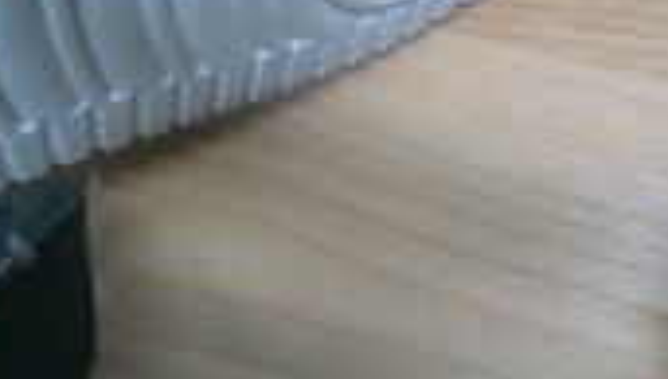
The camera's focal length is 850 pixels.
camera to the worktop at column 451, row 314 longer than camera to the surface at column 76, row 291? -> Yep
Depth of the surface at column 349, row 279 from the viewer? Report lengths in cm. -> 10.8 cm
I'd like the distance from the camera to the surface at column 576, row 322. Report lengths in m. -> 0.105 m
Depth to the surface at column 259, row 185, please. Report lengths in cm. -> 11.4 cm
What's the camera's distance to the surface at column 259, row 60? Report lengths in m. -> 0.103 m
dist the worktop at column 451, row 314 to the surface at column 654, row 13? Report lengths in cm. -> 5.8 cm
